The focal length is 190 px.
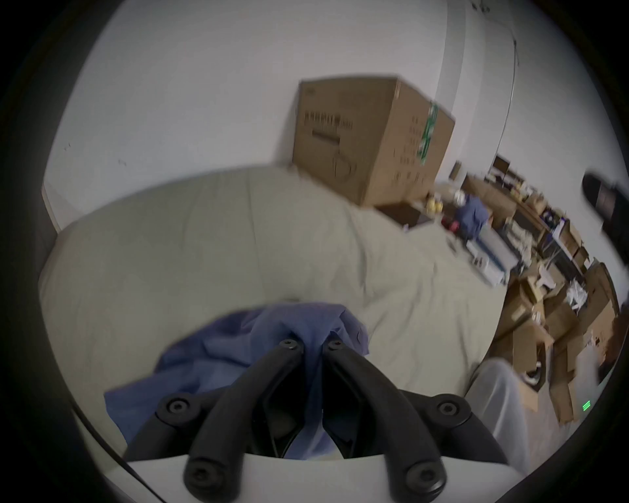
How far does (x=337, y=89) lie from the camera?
0.543 m

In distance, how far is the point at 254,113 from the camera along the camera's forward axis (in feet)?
2.330

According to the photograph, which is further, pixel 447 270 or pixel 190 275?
pixel 447 270

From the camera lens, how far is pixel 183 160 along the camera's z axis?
0.673m

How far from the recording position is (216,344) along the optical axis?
221 mm

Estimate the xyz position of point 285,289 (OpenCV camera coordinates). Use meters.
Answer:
(-0.056, 0.071, 0.347)

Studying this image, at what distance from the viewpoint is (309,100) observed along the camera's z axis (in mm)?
702

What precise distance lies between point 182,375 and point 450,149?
275.2cm

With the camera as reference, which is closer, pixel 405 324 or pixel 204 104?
pixel 405 324

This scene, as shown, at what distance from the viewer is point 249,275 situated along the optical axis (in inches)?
14.02

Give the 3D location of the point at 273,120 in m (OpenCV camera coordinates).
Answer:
(-0.216, -0.677, 0.785)

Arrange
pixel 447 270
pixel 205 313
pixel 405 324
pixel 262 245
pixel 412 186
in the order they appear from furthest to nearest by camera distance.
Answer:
1. pixel 412 186
2. pixel 447 270
3. pixel 262 245
4. pixel 405 324
5. pixel 205 313

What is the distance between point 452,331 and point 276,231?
49.6 cm

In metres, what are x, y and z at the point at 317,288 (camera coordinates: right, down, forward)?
(0.005, 0.071, 0.361)

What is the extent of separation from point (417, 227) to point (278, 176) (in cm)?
61.6

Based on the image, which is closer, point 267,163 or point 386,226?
point 386,226

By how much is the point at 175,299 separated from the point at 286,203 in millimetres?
433

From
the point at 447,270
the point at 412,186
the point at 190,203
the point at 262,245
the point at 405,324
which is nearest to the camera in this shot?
the point at 405,324

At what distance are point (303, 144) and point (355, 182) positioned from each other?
42.4 cm

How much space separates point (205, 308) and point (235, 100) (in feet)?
2.904

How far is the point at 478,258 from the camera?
19.88 inches

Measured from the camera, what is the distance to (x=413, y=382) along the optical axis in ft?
0.773

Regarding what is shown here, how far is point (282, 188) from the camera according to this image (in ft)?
2.223
